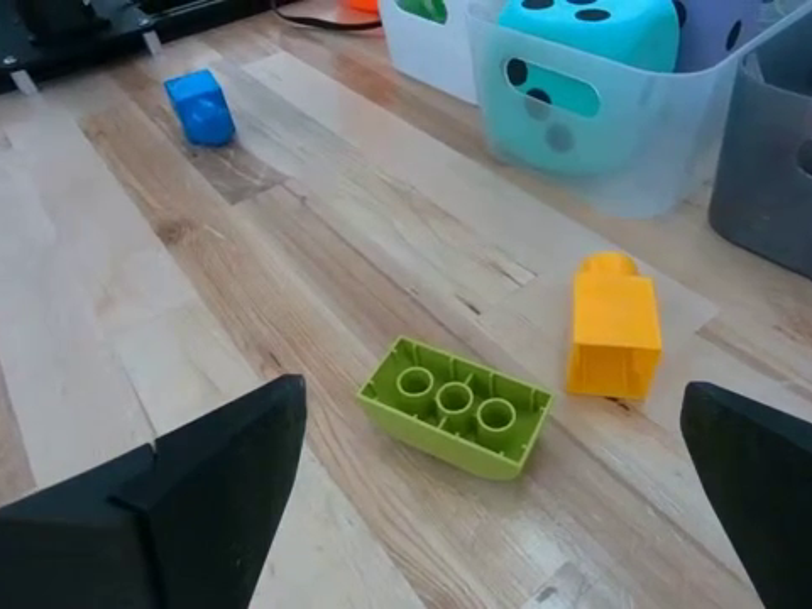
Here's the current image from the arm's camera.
Input: how far till the fingertips are even with the lime brick at (454,406)
Output: 8.0 cm.
Input: how should u move the fingers to reach the blue brick at (198,107) (side, height, depth)
Output: Left: 17.1 cm, up: 5.3 cm and forward: 27.9 cm.
Input: In the gripper frame, what is the left/right and up/down move toward the lime brick at (454,406)?
Output: Left: 0.8 cm and down: 4.8 cm.
Input: How far is the yellow brick at (611,327) beyond where the jaws currently end, along the gripper axis?
Output: 9.1 cm.
Input: What's the sideways correction so the jaws line up with the yellow brick at (611,327)?
Output: Right: 4.9 cm.
